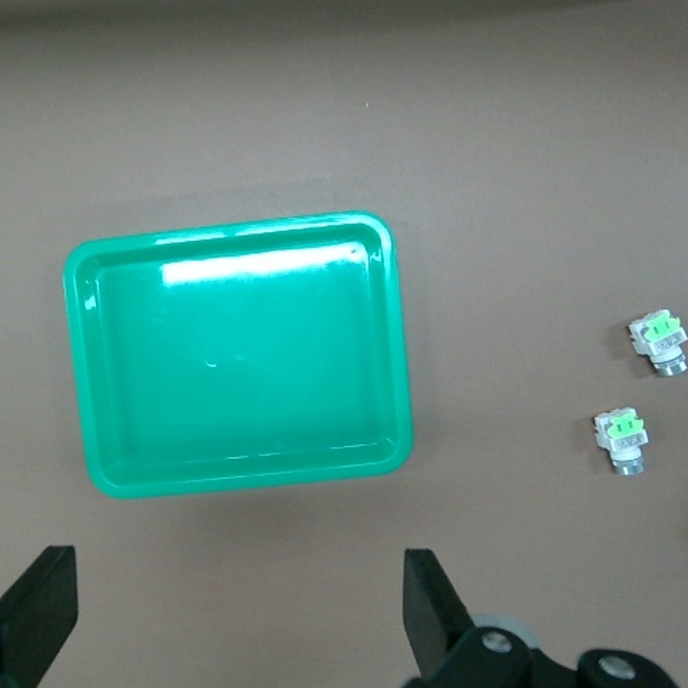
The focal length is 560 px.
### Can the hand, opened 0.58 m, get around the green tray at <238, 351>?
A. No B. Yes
B

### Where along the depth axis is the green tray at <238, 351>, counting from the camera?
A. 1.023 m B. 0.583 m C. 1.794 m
B

